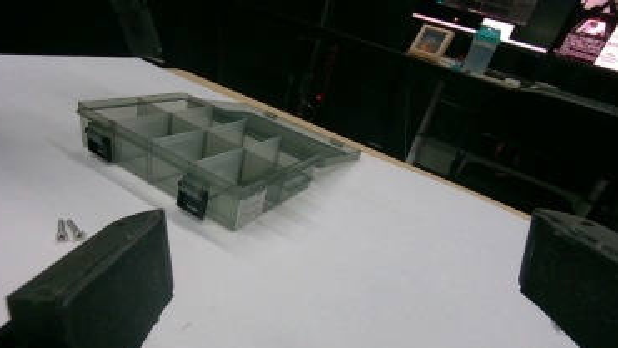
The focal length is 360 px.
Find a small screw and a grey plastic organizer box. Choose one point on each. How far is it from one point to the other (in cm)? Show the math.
Small screw: at (77, 233), depth ≈ 23.7 cm
Grey plastic organizer box: at (227, 157), depth ≈ 31.6 cm
Difference across the image ≈ 10.0 cm
Depth difference = 31.6 - 23.7 = 7.9 cm
Straight-line distance = √(difference across the image² + depth difference²) = √(10.0² + 7.9²) = 12.7 cm
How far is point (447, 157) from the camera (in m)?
1.81
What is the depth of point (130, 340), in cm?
6.9
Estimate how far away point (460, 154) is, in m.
1.26
